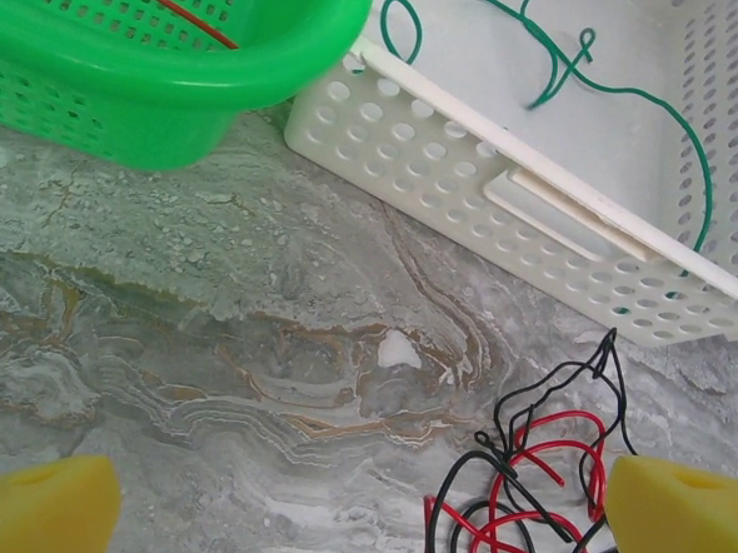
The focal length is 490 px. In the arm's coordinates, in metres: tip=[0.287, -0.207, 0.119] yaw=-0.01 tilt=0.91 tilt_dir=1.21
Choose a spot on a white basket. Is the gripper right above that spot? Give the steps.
White basket: at (596, 223)
Going straight down, the gripper lands at: (250, 491)
Offset right in the image ≈ 0.110 m
Offset up in the image ≈ 0.096 m
Image right, in the arm's axes = (cos(yaw), sin(yaw)) = (cos(-0.01), sin(-0.01)) = (1.000, -0.010)
Image up, in the arm's axes = (-sin(yaw), cos(yaw)) = (0.010, 1.000)
Move = offset right × image right + offset up × image up = 0.110 × (1.000, -0.010) + 0.096 × (0.010, 1.000) = (0.111, 0.095) m
Target = tip + move = (0.287, -0.207) + (0.111, 0.095) = (0.398, -0.112) m
Distance to move = √(0.111² + 0.095²) = 0.146 m
Lined up (within 0.02 m)? 0.146 ≥ 0.02, so no
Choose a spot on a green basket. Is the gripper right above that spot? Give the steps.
Green basket: at (113, 79)
Going straight down, the gripper lands at: (250, 491)
Offset right in the image ≈ -0.058 m
Offset up in the image ≈ 0.083 m
Image right, in the arm's axes = (cos(yaw), sin(yaw)) = (cos(-0.01), sin(-0.01)) = (1.000, -0.010)
Image up, in the arm's axes = (-sin(yaw), cos(yaw)) = (0.010, 1.000)
Move = offset right × image right + offset up × image up = -0.058 × (1.000, -0.010) + 0.083 × (0.010, 1.000) = (-0.057, 0.084) m
Target = tip + move = (0.287, -0.207) + (-0.057, 0.084) = (0.230, -0.123) m
Distance to move = √((-0.057)² + 0.084²) = 0.102 m
Lined up (within 0.02 m)? 0.102 ≥ 0.02, so no
